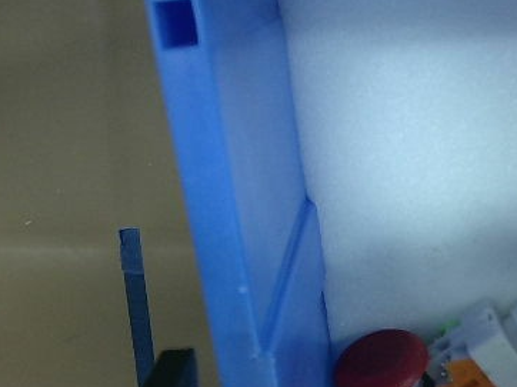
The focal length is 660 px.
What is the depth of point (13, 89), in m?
0.296
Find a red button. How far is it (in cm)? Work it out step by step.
Pixel: (386, 362)
Edges: (336, 367), (426, 367)
Apparent size = 426 - 336 = 90 px
Physical size ≈ 3.6 cm
Distance = focal length * physical size / apparent size = 660 * 3.6 / 90 = 26.4 cm
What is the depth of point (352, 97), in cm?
25.4
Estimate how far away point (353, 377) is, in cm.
25.5
